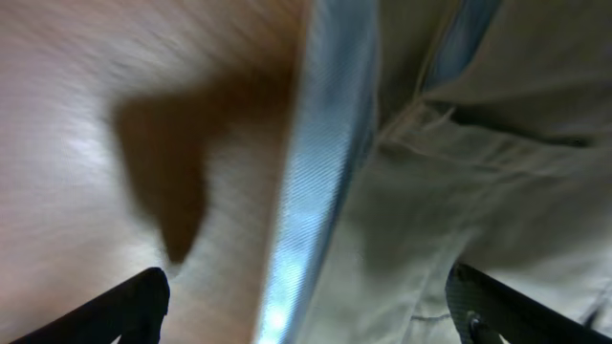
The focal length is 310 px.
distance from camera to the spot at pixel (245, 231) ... 103 mm
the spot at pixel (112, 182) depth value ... 88 mm
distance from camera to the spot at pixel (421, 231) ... 115 mm
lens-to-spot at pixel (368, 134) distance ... 91 mm
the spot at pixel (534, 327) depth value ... 60 mm
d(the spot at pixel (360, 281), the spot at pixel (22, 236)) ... 112 mm
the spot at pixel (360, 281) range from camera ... 122 mm
